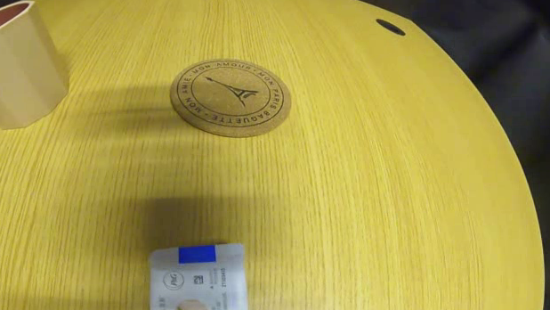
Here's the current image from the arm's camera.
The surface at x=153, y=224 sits 5.6 in from the camera.
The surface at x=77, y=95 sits 7.2 in from the camera.
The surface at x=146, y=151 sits 6.6 in from the camera.
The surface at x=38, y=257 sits 4.3 in from the camera.
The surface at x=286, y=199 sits 6.8 in from the camera.
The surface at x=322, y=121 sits 8.7 in from the camera.
